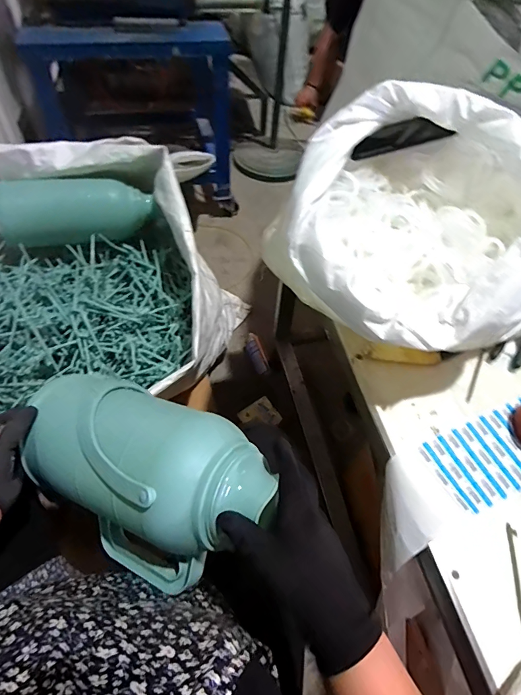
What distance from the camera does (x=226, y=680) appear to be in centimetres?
24.1

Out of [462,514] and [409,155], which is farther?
[409,155]

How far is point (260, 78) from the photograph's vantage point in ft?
6.491

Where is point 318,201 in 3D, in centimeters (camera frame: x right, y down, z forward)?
(7.9, -19.9, 53.9)

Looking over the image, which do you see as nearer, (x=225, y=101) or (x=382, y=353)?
(x=382, y=353)

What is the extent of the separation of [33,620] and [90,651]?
2.04 inches

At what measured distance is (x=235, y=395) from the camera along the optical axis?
116.9 cm

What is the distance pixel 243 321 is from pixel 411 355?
84.9cm

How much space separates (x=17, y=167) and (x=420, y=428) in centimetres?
98.1

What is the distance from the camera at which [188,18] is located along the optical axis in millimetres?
1248

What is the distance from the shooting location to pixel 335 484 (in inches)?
37.95

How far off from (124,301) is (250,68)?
179.5cm

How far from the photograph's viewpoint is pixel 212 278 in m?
1.044

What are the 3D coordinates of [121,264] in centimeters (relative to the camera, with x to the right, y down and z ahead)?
(-35.0, -21.0, 99.4)

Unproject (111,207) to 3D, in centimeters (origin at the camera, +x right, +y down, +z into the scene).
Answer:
(-36.4, -34.2, 96.5)

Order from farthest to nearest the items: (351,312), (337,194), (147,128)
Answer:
(147,128) > (337,194) > (351,312)

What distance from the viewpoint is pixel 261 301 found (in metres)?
1.389

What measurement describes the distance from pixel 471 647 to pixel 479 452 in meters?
0.234

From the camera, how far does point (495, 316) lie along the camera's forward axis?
1.555 ft

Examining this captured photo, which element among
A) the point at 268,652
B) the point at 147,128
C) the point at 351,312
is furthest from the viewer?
the point at 147,128

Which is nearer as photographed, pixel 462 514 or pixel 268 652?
pixel 268 652

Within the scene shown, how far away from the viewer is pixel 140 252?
39.67 inches

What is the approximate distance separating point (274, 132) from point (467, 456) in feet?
5.928
